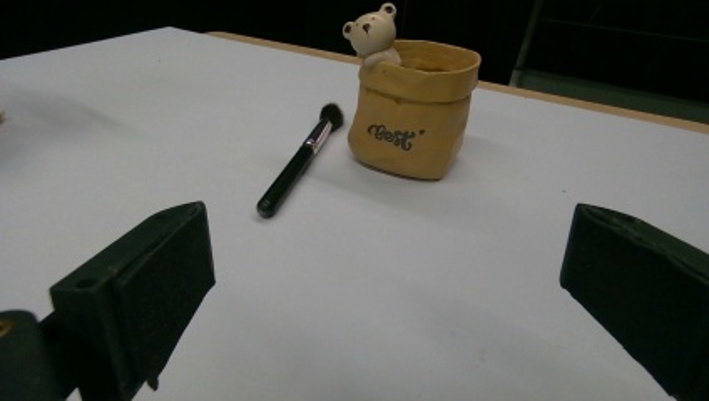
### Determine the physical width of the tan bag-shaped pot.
I'd say 74 mm.

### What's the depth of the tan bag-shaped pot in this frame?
The tan bag-shaped pot sits about 232 mm away.

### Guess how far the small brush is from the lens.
Its depth is about 224 mm.

